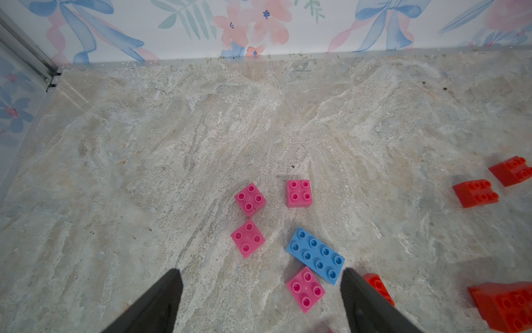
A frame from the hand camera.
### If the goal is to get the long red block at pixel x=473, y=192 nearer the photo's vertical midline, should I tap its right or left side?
right

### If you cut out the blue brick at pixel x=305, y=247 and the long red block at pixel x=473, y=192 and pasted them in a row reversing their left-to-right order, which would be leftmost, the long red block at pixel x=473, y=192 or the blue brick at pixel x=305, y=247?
the long red block

